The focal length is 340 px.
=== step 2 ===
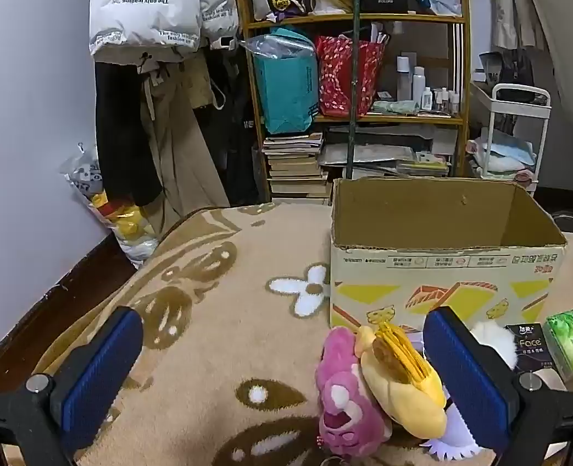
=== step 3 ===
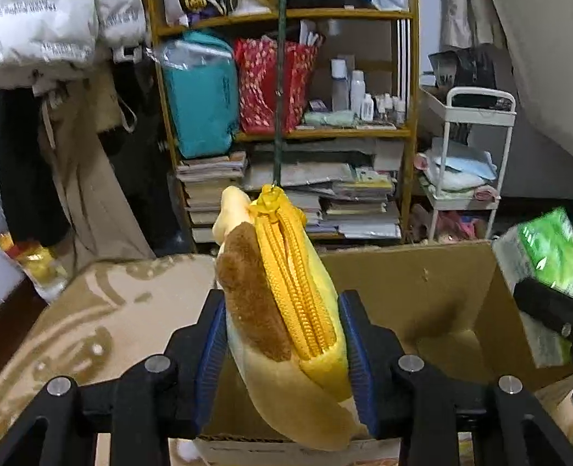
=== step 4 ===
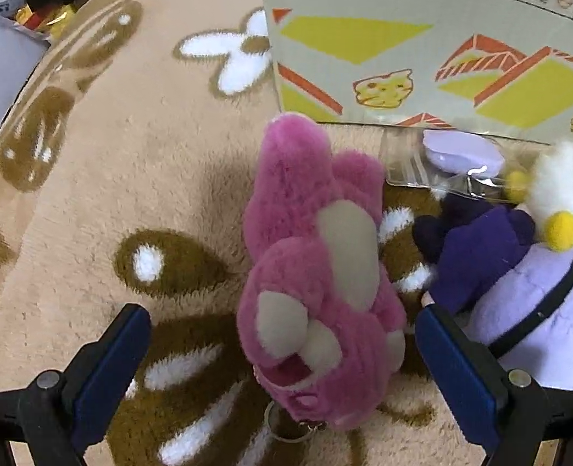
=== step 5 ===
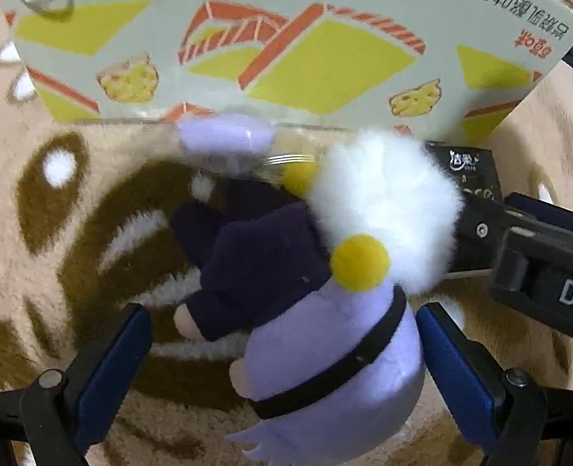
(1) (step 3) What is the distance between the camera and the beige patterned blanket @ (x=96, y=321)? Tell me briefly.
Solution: Maybe 13.8 inches.
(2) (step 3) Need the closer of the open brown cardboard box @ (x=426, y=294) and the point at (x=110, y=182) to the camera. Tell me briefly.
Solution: The open brown cardboard box @ (x=426, y=294) is nearer.
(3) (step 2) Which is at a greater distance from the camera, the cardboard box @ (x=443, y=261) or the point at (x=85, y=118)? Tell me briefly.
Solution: That would be the point at (x=85, y=118).
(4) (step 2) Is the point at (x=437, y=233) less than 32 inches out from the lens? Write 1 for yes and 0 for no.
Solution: 1
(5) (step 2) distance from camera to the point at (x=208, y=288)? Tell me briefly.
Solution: I'd say 16.9 inches.
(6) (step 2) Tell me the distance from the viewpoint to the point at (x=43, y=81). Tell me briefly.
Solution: The depth is 32.4 inches.
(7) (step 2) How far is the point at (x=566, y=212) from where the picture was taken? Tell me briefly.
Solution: The depth is 40.7 inches.
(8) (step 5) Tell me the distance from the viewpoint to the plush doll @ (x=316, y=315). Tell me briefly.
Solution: The camera is 3.5 inches from the plush doll @ (x=316, y=315).
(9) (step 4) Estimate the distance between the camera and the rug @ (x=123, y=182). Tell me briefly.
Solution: Roughly 6.9 inches.
